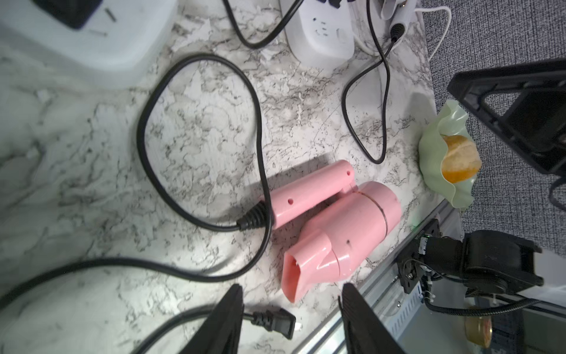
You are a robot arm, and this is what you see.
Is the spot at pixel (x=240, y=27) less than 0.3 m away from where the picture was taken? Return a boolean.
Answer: true
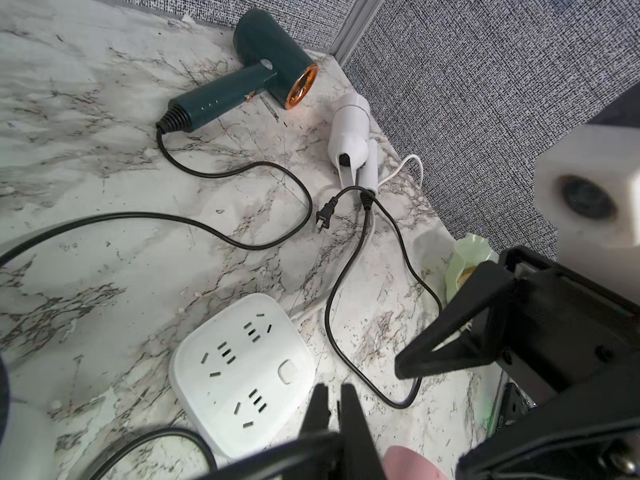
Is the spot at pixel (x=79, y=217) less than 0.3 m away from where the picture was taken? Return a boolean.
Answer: true
